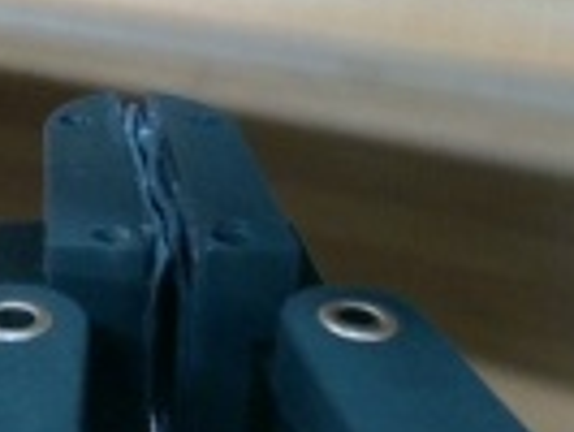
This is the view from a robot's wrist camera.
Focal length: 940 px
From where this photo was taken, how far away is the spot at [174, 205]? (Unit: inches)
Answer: 3.4
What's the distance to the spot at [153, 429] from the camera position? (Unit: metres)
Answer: 0.084
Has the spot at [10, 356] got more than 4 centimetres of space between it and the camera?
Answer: Yes
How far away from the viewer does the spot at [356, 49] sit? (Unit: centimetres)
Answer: 15.6
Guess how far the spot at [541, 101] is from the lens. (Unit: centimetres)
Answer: 15.3
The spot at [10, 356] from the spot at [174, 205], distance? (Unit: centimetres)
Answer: 2.5
